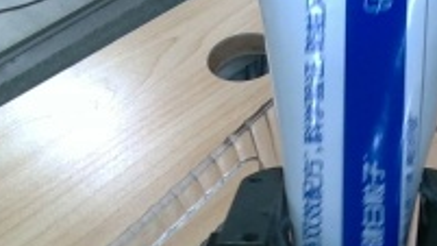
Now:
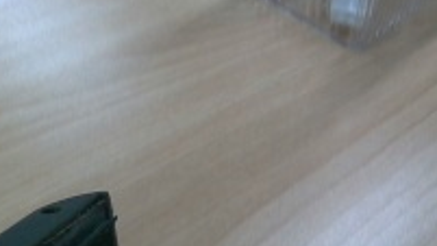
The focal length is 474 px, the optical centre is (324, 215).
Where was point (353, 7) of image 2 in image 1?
out of view
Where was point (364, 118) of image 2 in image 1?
out of view
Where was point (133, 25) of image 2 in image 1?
out of view
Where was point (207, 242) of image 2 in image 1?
out of view
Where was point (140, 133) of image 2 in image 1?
out of view
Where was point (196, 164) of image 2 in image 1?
out of view
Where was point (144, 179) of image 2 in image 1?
out of view
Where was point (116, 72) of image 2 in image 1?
out of view
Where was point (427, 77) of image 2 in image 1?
out of view
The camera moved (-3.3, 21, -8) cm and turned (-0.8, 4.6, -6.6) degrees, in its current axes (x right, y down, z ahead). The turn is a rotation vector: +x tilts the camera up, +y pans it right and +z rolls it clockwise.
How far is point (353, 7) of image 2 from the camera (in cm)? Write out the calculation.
Same point in image 1: out of view, so can't triangulate
Depth ≈ 21.2 cm
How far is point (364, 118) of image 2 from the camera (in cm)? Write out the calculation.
Same point in image 1: out of view, so can't triangulate
Depth ≈ 20.5 cm
